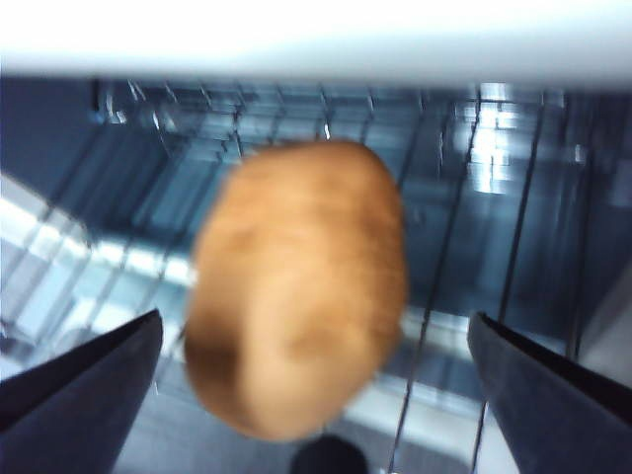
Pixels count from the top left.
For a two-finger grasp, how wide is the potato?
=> The real width of the potato is roughly 0.055 m.
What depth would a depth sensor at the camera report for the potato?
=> The camera's distance to the potato comes out to 0.099 m.
